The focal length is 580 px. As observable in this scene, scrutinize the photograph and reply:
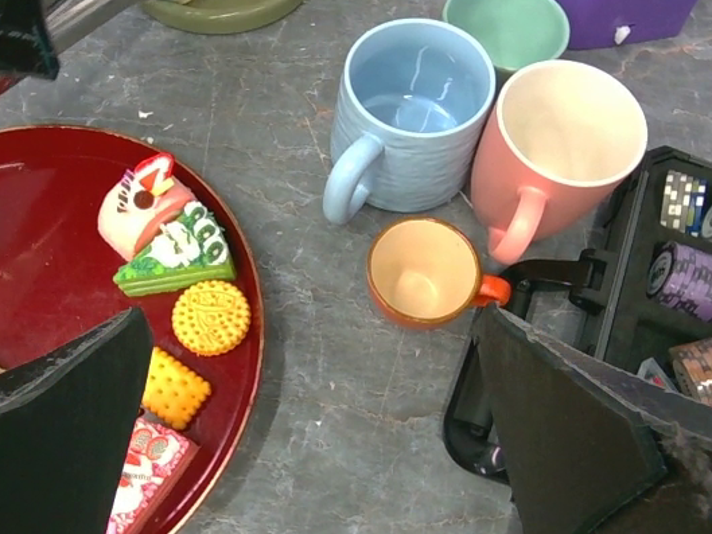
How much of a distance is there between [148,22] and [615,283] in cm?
39.7

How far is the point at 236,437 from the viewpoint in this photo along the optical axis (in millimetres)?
317

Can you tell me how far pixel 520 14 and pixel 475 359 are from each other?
0.256 meters

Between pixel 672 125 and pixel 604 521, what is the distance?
44.1cm

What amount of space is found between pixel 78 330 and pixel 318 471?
0.564ft

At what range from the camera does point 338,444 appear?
34.6 centimetres

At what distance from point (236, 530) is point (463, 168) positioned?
25.9cm

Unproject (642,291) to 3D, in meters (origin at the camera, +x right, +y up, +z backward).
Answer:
(0.162, -0.014, -0.341)

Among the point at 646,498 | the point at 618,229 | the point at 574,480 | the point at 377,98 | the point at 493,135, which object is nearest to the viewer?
the point at 646,498

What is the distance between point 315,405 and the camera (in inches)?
13.92

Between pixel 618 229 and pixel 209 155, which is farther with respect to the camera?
pixel 209 155

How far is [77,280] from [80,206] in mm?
55

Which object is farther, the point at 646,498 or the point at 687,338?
the point at 687,338

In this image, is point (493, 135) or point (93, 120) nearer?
point (493, 135)

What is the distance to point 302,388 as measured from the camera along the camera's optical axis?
357mm

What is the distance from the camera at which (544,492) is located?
10.9 cm

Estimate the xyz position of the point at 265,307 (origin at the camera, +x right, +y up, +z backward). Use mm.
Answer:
(-59, -26, -375)

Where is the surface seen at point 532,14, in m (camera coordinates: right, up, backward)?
(0.127, 0.183, -0.424)

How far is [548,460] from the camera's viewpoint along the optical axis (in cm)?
10.7

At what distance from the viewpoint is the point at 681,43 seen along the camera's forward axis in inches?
19.10

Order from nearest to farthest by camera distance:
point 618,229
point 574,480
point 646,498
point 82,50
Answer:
point 646,498, point 574,480, point 618,229, point 82,50

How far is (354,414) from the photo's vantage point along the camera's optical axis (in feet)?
1.158

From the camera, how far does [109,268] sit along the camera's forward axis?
0.373m
